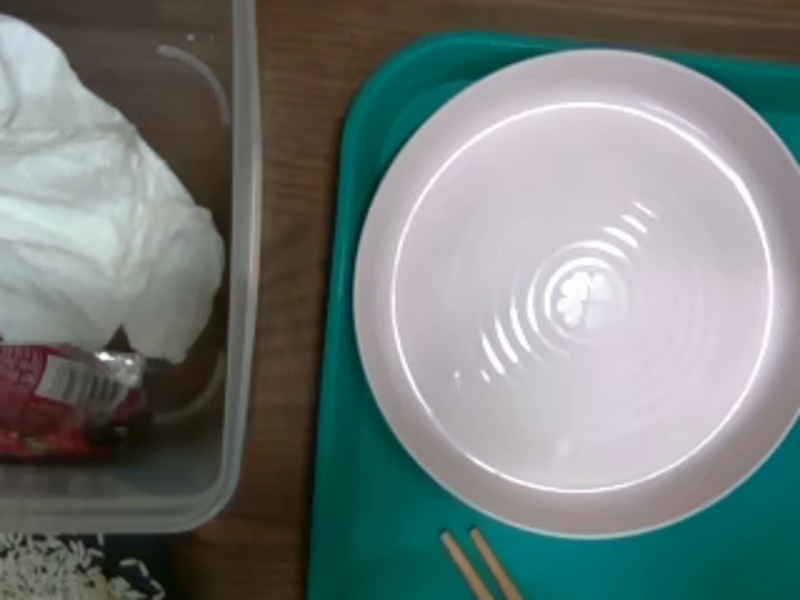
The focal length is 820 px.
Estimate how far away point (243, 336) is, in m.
0.232
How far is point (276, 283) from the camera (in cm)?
32.6
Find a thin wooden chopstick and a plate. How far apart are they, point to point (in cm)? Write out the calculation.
Thin wooden chopstick: at (456, 548), depth ≈ 33.5 cm
Plate: at (593, 276), depth ≈ 32.8 cm
Difference in the image plane ≈ 12.4 cm
Depth difference = 33.5 − 32.8 = 0.7 cm
Straight-line distance = √(difference in the image plane² + depth difference²) = √(12.4² + 0.7²) = 12.4 cm
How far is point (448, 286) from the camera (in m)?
0.322
